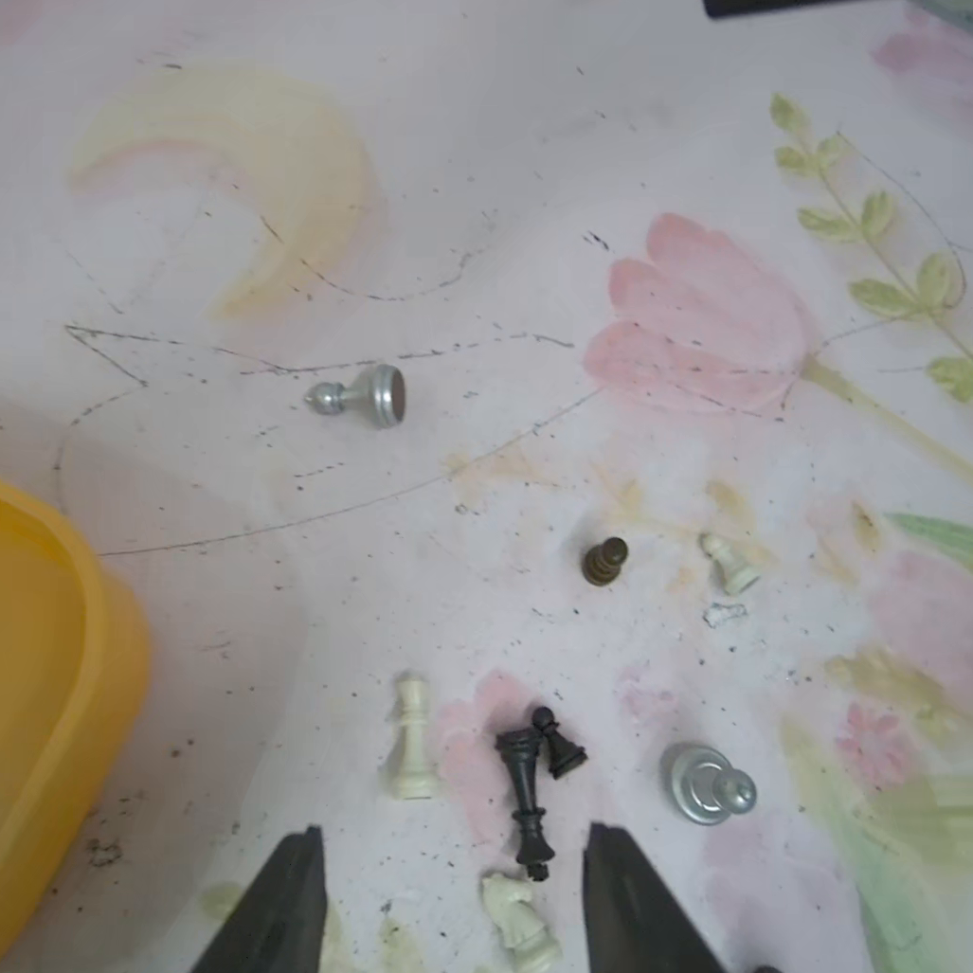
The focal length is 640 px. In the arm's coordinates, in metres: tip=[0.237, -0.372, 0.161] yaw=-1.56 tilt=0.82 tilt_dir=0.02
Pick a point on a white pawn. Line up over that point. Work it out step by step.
White pawn: pixel (735, 567)
Going straight down, the gripper lands at: (458, 802)
Error right in the picture ≈ 0.115 m
Error up in the picture ≈ 0.084 m
Picture right, in the arm's axes = (cos(yaw), sin(yaw)) = (cos(-1.56), sin(-1.56)) = (0.011, -1.000)
Picture up, in the arm's axes = (-sin(yaw), cos(yaw)) = (1.000, 0.011)
Move = error right × picture right + error up × picture up = 0.115 × (0.011, -1.000) + 0.084 × (1.000, 0.011) = (0.085, -0.114) m
New position = tip + move = (0.237, -0.372) + (0.085, -0.114) = (0.322, -0.486) m
Length of the move = √(0.085² + (-0.114)²) = 0.142 m
Lined up before moving (within 0.02 m)? 0.142 ≥ 0.02, so no
